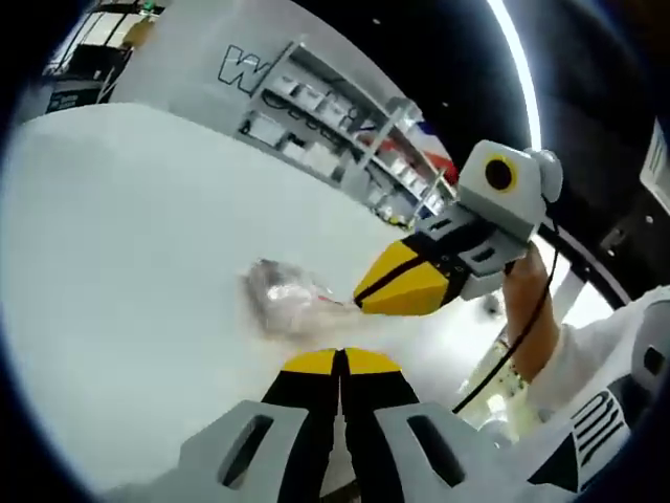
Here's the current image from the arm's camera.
[request] Can you estimate how far the spot at (355, 89) is from the resealable bag at pixel (285, 296)? [meters] Number only.
[reply] 2.82
[request] How far off is the spot at (355, 89) from whoever took this picture? [meters] Number only.
[reply] 2.16
[request] what is distance of the resealable bag at pixel (285, 296) to the camera
[meters] Number only.
[reply] 0.16
[request] Depth-wise, the spot at (160, 212) or the spot at (320, 123): which comes first?
[reply] spot at (160, 212)
[request] Please compute the straight-line distance between the spot at (160, 212) and the spot at (218, 210). [meters] Number only.
[reply] 0.08
